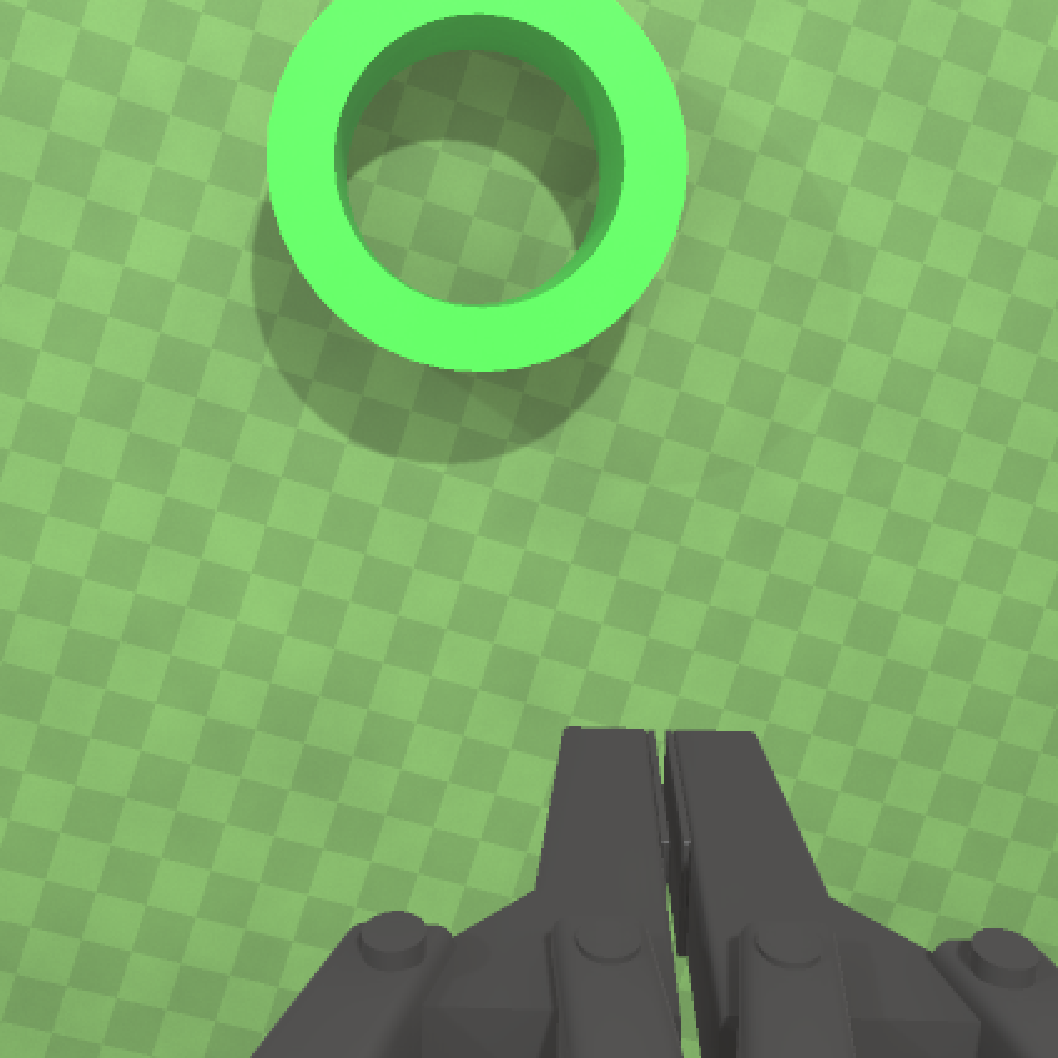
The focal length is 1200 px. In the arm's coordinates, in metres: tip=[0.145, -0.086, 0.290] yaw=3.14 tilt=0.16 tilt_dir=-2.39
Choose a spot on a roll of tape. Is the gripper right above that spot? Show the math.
Roll of tape: pixel (535, 33)
Where the gripper would land: (506, 447)
Gap right in the image: about 0.003 m
Gap up in the image: about 0.117 m
Image right, in the arm's axes = (cos(yaw), sin(yaw)) = (cos(3.14), sin(3.14)) = (-1.000, 0.002)
Image up, in the arm's axes = (-sin(yaw), cos(yaw)) = (-0.002, -1.000)
Move = gap right * image right + gap up * image up = 0.003 * (-1.000, 0.002) + 0.117 * (-0.002, -1.000) = (-0.003, -0.117) m
Target = tip + move = (0.145, -0.086) + (-0.003, -0.117) = (0.142, -0.203) m
Length of the move = sqrt((-0.003)^2 + (-0.117)^2) = 0.117 m
Lined up (within 0.02 m)? 0.117 >= 0.02, so no
